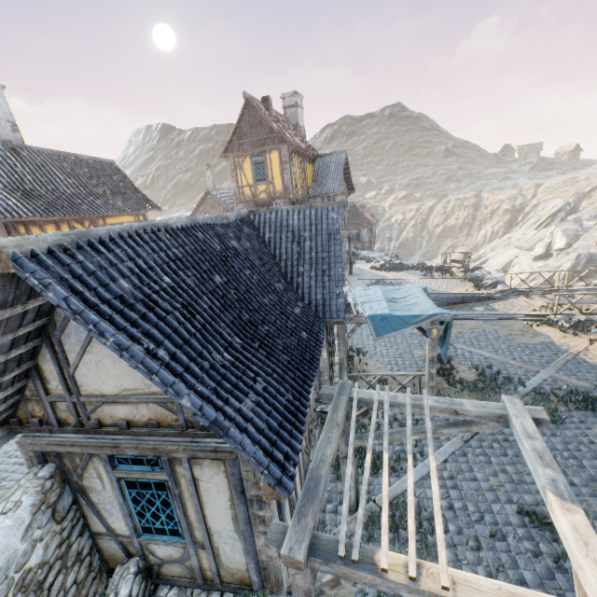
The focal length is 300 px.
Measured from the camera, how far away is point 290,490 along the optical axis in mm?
3346

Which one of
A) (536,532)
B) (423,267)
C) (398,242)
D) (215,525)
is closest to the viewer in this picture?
(215,525)

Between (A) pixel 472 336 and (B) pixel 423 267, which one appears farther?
(B) pixel 423 267

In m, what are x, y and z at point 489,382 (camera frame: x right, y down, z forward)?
(6.39, 2.83, 10.00)

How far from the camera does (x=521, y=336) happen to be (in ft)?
43.4

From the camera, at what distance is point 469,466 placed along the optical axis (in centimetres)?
730

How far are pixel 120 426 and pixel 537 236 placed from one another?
5479cm

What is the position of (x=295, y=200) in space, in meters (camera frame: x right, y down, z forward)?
(-0.23, -7.00, 21.22)

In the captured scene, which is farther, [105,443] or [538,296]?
[538,296]

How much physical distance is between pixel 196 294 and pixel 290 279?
434cm

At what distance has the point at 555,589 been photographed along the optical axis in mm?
4977

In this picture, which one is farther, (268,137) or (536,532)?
(268,137)

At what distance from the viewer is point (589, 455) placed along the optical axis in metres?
7.27

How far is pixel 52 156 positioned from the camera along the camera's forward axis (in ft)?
44.9

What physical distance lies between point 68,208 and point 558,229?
1998 inches

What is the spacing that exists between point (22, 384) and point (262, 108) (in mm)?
19420

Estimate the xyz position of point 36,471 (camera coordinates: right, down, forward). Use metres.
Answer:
(-3.99, 2.64, 4.55)

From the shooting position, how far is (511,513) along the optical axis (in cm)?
618

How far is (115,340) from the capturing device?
3133 mm

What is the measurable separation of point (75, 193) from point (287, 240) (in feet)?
34.9

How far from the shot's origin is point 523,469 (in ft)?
23.3

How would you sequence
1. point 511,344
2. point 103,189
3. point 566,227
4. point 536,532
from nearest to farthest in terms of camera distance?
point 536,532
point 511,344
point 103,189
point 566,227

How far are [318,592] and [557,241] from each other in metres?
48.4
